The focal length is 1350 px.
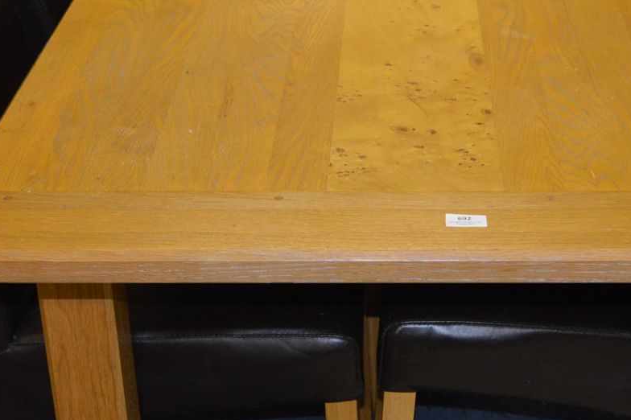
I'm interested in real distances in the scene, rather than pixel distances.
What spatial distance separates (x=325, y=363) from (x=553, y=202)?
0.41 meters

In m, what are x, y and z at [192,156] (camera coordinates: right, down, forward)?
(-0.12, -0.05, 1.35)

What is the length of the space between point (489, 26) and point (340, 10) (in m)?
0.19

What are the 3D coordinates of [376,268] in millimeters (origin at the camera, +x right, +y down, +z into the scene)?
(53, 51, 1185)

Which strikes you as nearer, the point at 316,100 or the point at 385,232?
the point at 385,232

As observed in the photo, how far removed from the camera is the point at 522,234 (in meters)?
1.20

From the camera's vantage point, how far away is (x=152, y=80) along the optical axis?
151cm

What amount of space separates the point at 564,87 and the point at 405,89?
0.58 feet

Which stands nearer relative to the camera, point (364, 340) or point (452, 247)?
point (452, 247)

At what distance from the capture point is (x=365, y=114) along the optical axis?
1420 mm

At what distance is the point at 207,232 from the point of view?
1.22 m

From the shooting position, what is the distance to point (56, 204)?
127 cm

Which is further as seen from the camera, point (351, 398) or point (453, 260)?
point (351, 398)

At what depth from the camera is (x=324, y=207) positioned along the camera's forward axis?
1.24m

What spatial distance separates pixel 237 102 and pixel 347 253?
1.08 ft

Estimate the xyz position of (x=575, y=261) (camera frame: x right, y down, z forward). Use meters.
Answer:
(0.23, 0.05, 1.17)

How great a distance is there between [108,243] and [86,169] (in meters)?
0.14

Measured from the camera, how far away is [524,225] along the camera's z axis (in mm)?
1207

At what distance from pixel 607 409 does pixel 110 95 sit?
2.21 ft

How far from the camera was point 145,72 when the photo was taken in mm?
1532

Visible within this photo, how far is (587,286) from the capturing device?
159 cm
